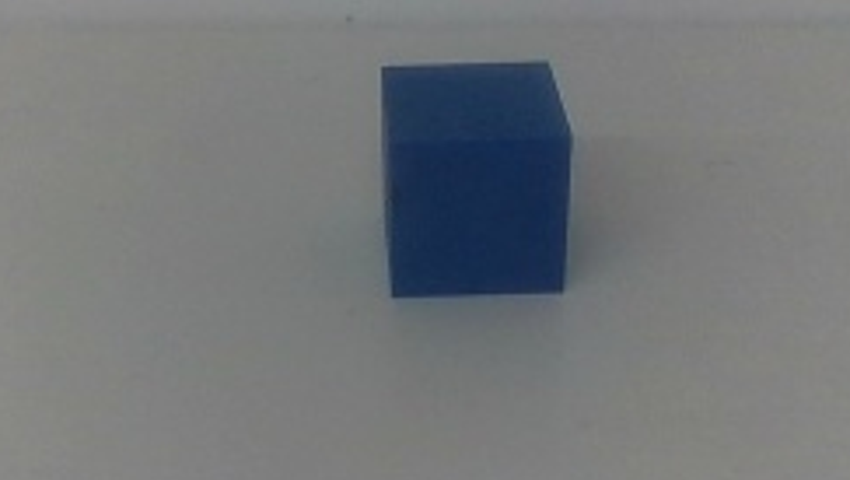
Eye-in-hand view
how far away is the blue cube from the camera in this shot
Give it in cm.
43.8 centimeters
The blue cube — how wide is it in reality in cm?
5.0 centimeters
